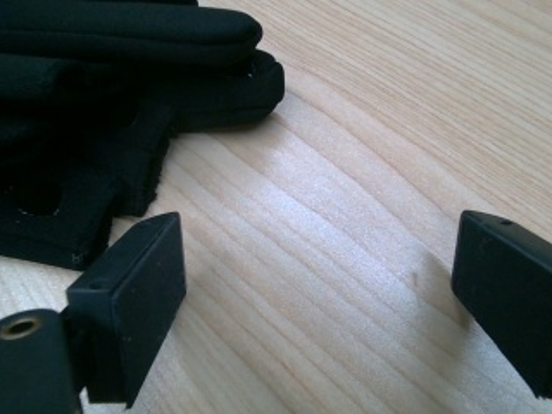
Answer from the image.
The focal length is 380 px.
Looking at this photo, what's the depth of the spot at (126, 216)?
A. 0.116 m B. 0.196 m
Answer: A
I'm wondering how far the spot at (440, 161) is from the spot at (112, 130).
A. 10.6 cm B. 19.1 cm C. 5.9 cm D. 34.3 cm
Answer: A
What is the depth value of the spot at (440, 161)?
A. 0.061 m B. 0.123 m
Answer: B
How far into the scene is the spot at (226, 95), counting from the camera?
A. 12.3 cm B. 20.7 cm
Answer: A
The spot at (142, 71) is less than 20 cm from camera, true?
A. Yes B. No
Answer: A
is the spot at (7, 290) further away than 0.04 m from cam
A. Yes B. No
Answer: A
